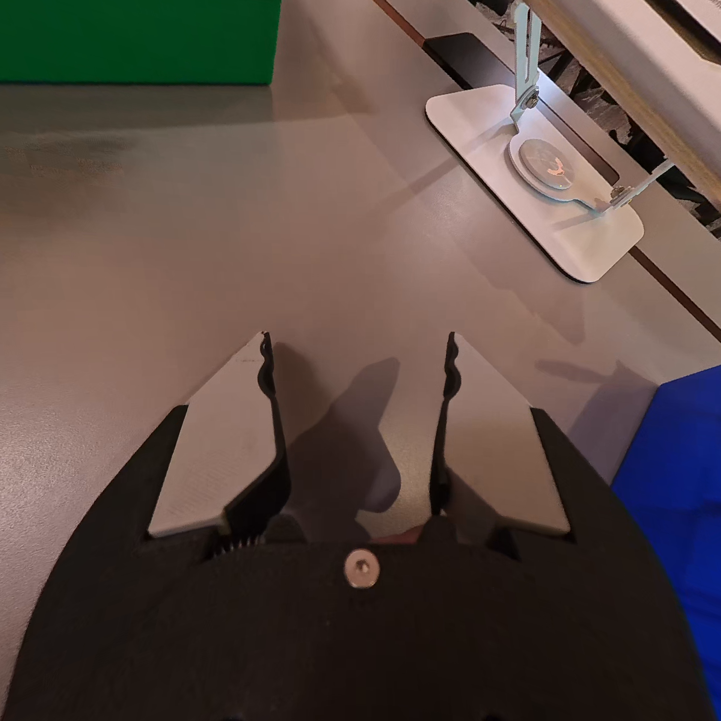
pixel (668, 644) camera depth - 5 cm.
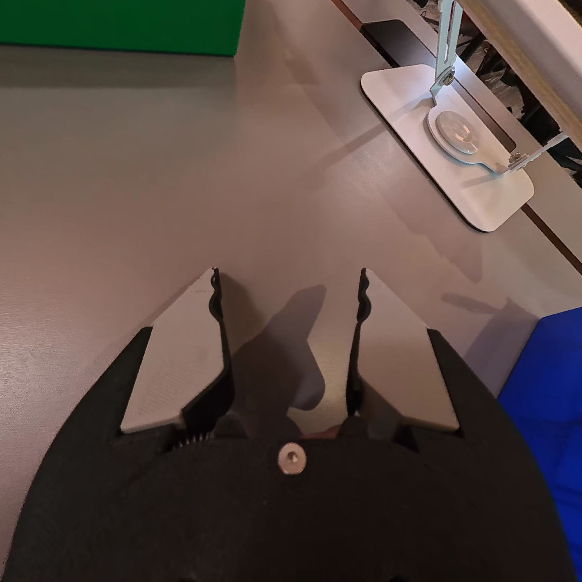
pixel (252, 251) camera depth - 17 cm.
